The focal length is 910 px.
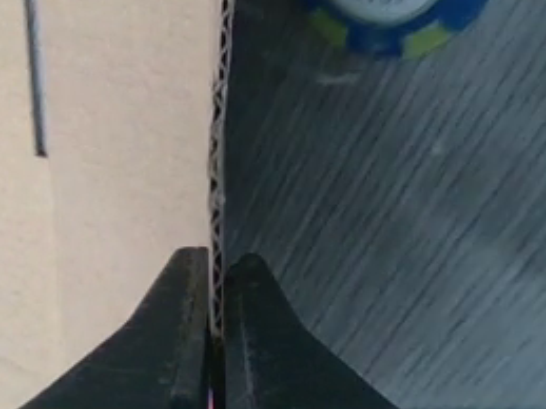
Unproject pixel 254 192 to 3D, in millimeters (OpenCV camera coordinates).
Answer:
(-4, -2, 181)

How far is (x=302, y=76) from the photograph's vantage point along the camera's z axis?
0.166 meters

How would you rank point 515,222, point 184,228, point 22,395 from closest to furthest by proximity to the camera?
point 515,222, point 184,228, point 22,395

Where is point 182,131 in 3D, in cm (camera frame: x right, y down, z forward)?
(-1.8, -1.5, 18.2)

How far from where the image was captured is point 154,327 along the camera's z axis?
0.108 metres

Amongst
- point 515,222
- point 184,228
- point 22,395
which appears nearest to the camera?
point 515,222

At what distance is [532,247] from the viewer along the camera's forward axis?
0.150 metres

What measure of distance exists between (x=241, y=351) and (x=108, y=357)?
15mm

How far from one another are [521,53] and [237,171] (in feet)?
0.207

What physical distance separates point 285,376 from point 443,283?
2.94 inches

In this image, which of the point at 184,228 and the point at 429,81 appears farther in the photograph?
the point at 184,228

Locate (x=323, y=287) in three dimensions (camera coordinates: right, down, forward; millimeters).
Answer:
(10, 16, 178)

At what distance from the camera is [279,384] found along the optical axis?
0.296 feet

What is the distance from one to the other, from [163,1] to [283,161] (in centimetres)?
3.9

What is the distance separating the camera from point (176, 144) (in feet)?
0.605

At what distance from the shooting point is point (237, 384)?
0.093m

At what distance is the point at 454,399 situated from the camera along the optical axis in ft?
0.551

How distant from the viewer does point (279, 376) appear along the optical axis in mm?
93

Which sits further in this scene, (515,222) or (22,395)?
(22,395)

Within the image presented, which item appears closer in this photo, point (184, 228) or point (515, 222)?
point (515, 222)

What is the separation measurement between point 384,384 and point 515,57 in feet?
0.225

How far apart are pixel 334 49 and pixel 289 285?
4.9 cm

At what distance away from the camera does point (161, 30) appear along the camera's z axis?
17.7cm
